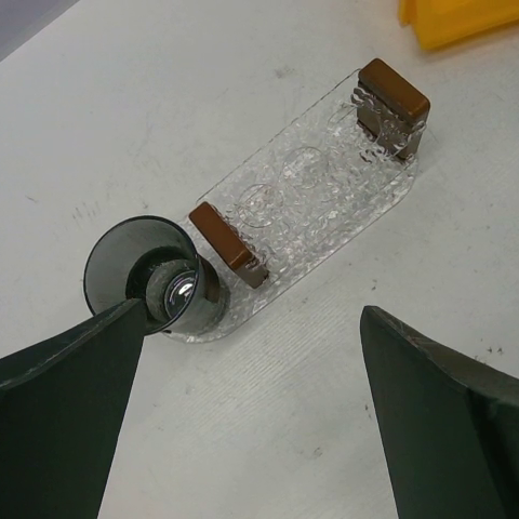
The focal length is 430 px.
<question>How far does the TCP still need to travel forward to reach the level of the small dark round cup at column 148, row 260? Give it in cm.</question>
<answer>13 centimeters</answer>
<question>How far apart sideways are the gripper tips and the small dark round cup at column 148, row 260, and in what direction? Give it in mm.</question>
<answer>Left 88 millimeters</answer>
